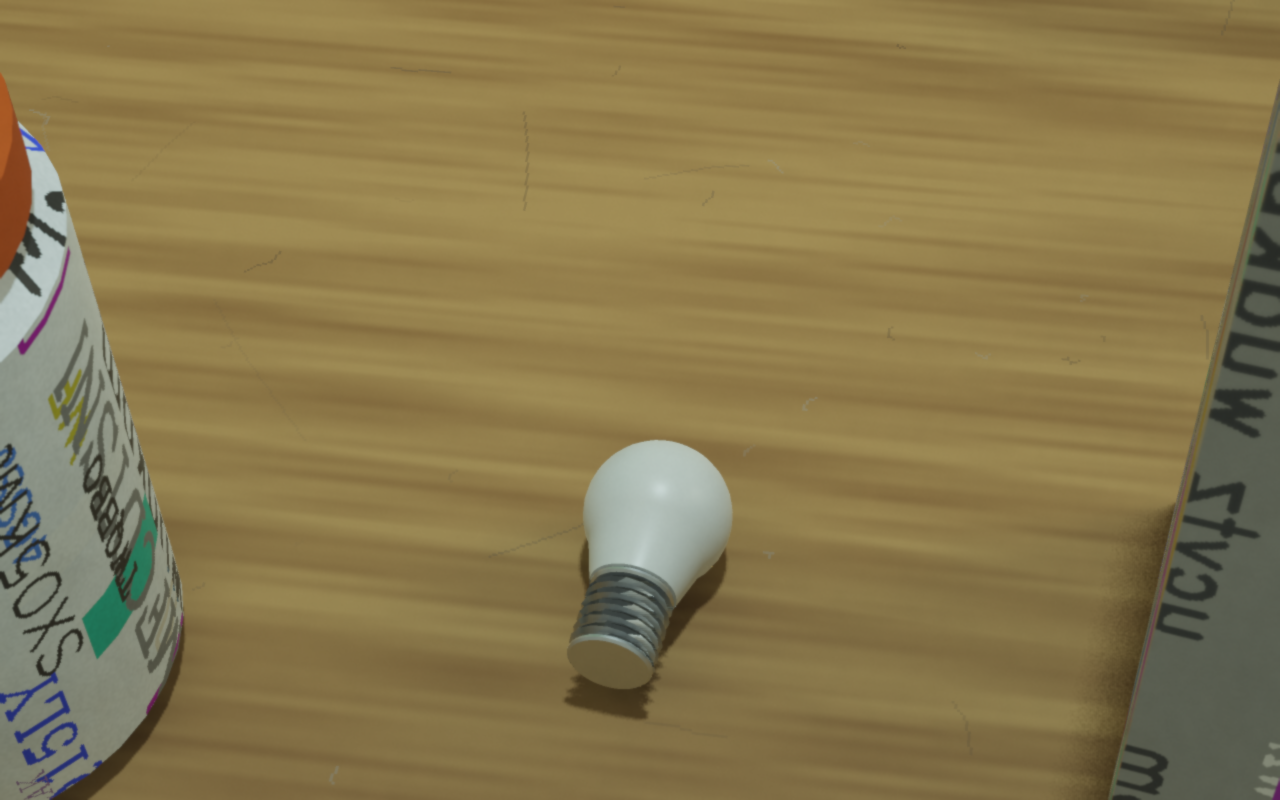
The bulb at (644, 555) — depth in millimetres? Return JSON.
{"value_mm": 361}

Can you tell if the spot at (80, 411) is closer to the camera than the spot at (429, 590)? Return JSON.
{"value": true}

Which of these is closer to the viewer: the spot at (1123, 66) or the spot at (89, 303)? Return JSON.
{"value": "spot at (89, 303)"}

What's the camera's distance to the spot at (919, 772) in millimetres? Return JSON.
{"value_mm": 357}

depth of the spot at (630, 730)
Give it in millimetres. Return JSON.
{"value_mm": 363}

